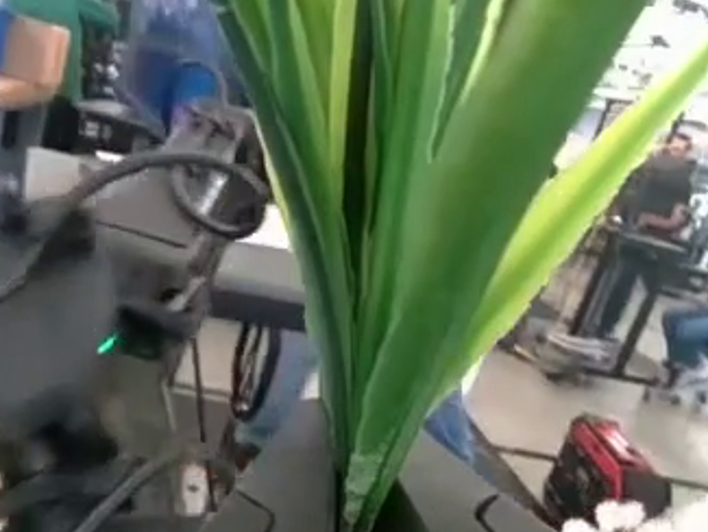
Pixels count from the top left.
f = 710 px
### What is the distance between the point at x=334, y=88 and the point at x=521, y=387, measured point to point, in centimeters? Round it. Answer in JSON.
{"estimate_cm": 392}

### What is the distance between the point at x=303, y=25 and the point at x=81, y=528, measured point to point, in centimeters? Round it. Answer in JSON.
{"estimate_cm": 24}

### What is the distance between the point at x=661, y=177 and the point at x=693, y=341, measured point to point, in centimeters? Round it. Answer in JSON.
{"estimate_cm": 94}

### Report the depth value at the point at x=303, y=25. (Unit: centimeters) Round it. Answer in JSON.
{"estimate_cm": 8}

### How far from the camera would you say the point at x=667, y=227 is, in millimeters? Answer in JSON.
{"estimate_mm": 4183}

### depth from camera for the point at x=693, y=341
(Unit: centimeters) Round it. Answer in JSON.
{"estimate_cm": 412}

